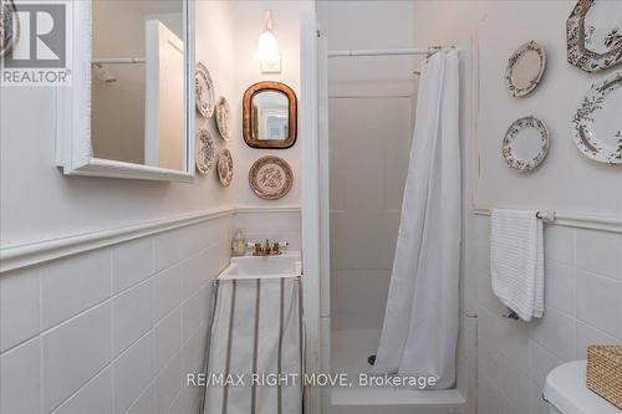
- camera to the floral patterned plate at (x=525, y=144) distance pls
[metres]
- ~1.540 metres
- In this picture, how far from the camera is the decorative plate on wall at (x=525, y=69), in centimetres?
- ~153.2 centimetres
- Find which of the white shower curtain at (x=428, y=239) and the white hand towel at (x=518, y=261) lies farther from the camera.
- the white shower curtain
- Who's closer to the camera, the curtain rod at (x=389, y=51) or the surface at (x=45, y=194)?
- the surface at (x=45, y=194)
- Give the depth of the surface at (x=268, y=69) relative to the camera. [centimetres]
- ~240.9 centimetres
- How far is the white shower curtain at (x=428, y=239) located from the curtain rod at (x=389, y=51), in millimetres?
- ~1052 millimetres
